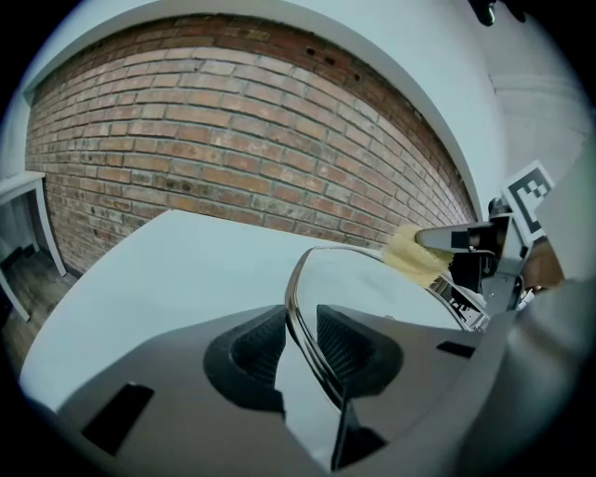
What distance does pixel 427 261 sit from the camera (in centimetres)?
15.6

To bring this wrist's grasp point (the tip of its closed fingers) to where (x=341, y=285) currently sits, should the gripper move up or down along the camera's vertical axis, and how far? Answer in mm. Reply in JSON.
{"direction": "down", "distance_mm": 45}

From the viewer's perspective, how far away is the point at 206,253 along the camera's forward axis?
21.7cm

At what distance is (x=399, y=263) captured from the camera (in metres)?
0.189

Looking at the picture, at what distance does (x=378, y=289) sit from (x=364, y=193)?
406mm

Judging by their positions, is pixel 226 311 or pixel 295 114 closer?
pixel 226 311

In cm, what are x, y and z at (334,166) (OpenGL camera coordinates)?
(12.7, 25.6, -47.1)

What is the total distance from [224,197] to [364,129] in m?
0.567

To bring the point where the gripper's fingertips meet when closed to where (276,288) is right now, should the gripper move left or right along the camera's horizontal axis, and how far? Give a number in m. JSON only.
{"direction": "left", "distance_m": 0.044}

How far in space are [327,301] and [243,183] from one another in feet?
1.366

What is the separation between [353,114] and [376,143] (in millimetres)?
151

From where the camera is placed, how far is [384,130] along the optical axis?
1.452 feet

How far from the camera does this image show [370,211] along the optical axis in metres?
0.595

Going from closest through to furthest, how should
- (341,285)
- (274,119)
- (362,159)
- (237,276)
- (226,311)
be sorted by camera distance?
(226,311)
(237,276)
(341,285)
(274,119)
(362,159)

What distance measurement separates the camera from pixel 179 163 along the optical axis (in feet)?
1.108

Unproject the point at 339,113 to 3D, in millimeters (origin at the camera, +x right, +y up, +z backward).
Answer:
(138, 430, -386)

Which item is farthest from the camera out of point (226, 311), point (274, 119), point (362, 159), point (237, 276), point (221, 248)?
point (362, 159)

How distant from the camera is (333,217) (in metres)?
0.563

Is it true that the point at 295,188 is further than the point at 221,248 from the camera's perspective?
Yes

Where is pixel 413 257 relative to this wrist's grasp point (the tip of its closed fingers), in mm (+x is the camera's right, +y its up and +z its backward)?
(157, 23, -61)

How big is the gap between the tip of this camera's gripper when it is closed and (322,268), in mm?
198

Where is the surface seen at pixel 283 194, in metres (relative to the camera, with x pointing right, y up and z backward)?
(-0.056, 0.147, -0.473)

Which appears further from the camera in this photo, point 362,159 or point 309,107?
point 362,159

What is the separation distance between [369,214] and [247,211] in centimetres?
51.7

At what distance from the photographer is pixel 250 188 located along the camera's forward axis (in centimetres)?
43.8

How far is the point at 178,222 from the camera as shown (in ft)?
0.856

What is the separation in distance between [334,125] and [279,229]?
42.7 centimetres
